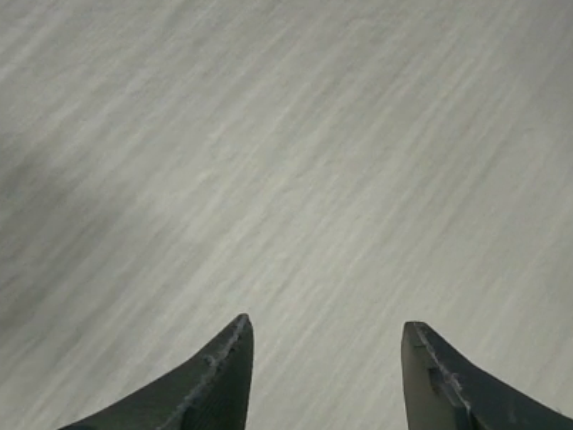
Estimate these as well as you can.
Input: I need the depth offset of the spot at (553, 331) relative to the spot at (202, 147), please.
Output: Just about 13.1 cm.
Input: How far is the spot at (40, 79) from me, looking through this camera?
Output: It's roughly 22.7 cm from the lens.
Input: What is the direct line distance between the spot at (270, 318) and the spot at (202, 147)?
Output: About 8.9 cm.
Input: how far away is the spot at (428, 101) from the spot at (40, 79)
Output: Estimated: 19.9 cm.
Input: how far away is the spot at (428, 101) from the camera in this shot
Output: The camera is 32.1 cm from the spot at (428, 101).
